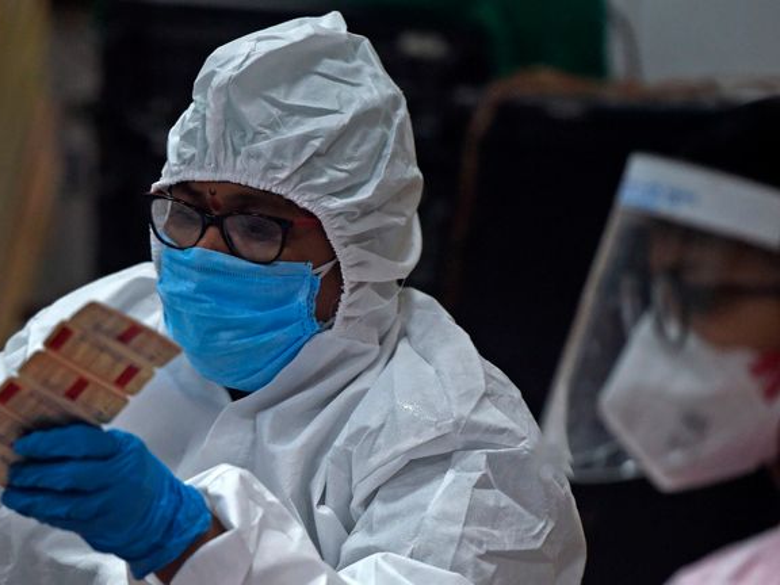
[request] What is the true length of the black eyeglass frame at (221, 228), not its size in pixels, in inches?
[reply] around 5.2 in
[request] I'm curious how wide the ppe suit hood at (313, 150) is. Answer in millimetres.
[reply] 225 mm
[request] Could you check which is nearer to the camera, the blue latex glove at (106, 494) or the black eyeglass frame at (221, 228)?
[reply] Going with the blue latex glove.
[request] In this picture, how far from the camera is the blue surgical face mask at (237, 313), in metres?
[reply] Around 1.839 m.
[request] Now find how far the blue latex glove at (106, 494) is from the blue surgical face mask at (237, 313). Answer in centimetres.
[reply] Roughly 29.2 cm in a straight line.
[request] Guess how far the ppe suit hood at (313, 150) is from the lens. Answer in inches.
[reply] The depth is 71.7 in.
